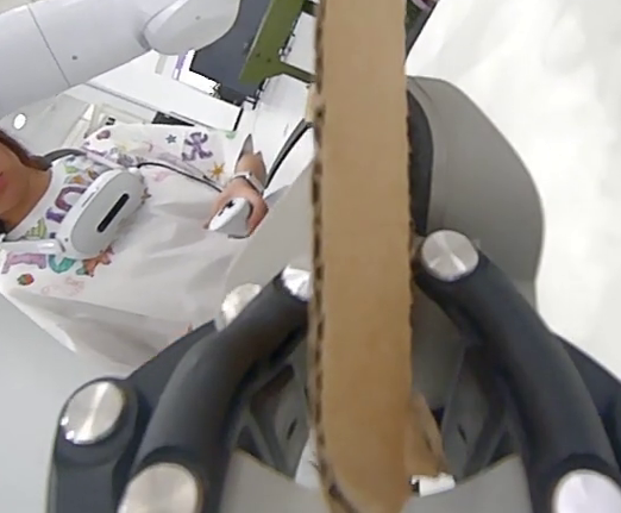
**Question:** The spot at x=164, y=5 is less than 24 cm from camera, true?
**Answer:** no

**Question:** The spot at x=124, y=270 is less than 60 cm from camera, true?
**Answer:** no

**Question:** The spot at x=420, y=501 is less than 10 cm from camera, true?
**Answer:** yes

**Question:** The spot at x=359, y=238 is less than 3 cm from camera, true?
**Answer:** no

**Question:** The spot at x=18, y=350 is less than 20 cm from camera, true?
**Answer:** no

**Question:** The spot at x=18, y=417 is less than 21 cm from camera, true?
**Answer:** no

